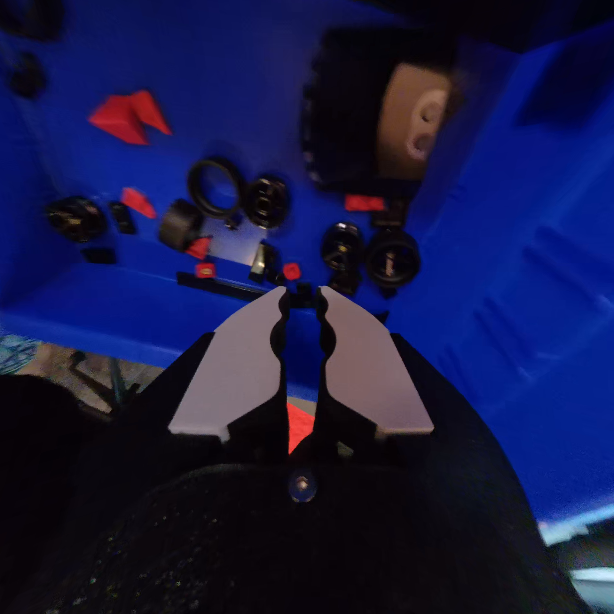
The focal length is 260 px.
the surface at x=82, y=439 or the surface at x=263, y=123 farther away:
the surface at x=82, y=439
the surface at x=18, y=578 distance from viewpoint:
6 in
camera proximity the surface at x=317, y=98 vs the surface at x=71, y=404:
the surface at x=317, y=98
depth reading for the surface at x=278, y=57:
4 in
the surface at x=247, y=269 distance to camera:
6 in
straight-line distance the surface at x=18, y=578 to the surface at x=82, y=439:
4 in
